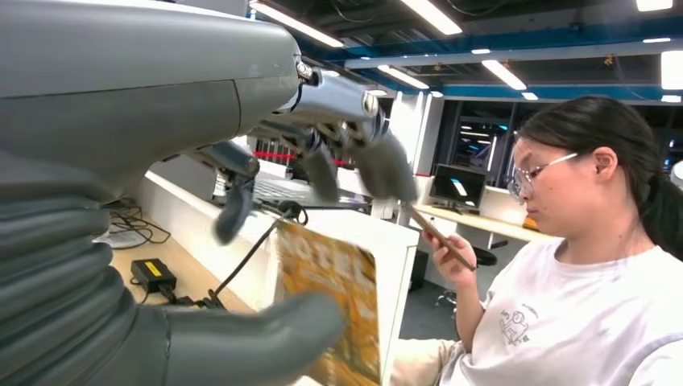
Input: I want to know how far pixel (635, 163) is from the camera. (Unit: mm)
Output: 514 mm
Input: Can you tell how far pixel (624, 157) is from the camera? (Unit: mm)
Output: 516 mm
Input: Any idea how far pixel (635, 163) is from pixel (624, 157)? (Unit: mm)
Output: 18 mm
